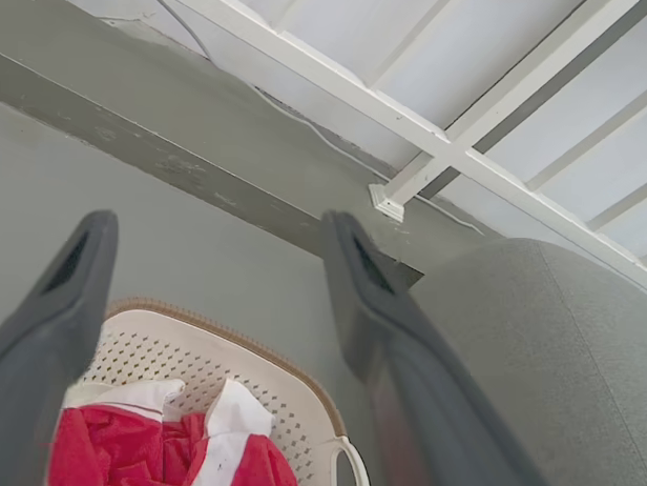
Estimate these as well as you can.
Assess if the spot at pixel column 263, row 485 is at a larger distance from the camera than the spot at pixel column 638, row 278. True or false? False.
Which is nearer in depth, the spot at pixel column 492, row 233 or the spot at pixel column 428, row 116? The spot at pixel column 428, row 116.
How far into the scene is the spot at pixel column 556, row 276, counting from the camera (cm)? 66.6 cm.
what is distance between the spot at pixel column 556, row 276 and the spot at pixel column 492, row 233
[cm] 69.2 cm.
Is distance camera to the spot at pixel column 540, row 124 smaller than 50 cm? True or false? False.
